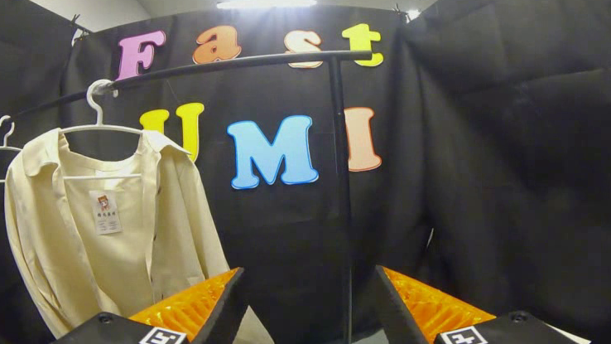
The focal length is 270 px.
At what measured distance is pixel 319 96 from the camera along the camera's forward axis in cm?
109.7

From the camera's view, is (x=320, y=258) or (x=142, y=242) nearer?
(x=142, y=242)

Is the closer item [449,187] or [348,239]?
[348,239]

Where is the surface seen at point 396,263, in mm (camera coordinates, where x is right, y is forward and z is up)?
(427, 1132, -492)

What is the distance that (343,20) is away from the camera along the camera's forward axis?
1145 mm

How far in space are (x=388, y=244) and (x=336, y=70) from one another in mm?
991

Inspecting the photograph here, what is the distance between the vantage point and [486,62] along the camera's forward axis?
654mm

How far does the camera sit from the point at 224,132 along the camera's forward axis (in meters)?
1.03

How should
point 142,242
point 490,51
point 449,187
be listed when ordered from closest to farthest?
point 142,242, point 490,51, point 449,187

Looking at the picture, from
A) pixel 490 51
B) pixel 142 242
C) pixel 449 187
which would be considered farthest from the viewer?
pixel 449 187

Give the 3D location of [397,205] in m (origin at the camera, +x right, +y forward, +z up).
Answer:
(0.408, 1.117, -0.174)

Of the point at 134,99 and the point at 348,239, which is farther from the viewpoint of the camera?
the point at 134,99

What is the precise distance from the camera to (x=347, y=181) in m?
0.39

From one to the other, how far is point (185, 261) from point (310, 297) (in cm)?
79.3

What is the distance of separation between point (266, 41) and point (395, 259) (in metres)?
1.30

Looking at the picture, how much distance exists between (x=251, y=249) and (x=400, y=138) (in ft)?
2.72

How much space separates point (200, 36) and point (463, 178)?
1.36 metres

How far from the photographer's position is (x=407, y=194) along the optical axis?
1112 millimetres

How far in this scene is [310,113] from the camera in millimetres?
1086

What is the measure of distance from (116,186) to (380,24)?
138.9 cm

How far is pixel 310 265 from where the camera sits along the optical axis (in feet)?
3.45

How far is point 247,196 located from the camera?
3.346ft

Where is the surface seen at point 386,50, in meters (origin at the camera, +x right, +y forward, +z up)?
(0.399, 1.141, 0.681)
